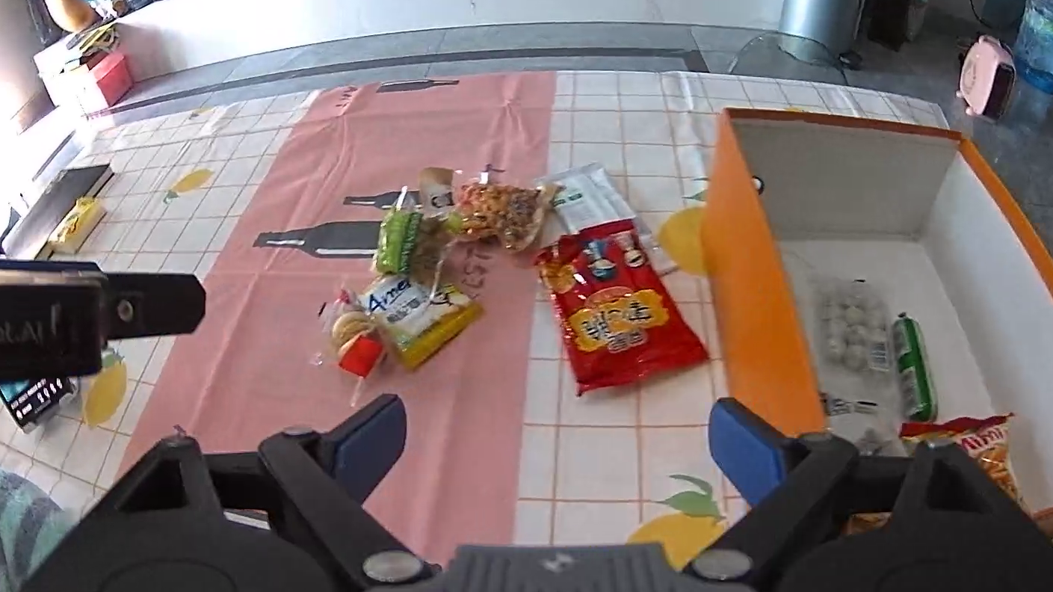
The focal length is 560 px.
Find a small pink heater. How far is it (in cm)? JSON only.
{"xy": [988, 77], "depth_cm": 125.2}
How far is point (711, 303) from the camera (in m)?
0.40
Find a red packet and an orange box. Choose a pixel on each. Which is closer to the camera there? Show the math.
Red packet: at (623, 318), depth ≈ 36.2 cm
Orange box: at (761, 291), depth ≈ 28.5 cm
Compare the depths: 28.5 < 36.2
Closer to the camera: orange box
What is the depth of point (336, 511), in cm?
6.5
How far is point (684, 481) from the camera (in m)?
0.31
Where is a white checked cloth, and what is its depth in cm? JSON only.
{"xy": [605, 455], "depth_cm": 32.3}
